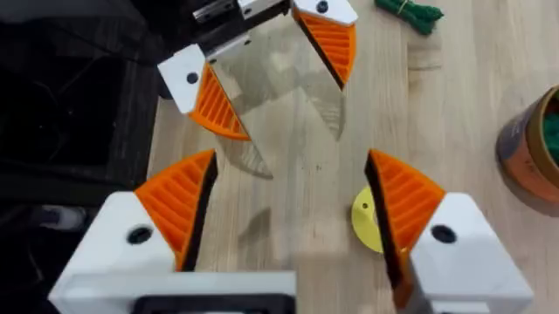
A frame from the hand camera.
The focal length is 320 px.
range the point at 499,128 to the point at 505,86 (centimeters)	6.2
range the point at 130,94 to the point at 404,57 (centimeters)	117.0
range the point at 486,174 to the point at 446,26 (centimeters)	22.0
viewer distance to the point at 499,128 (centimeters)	42.5
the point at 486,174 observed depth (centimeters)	41.3
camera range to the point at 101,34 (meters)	1.355
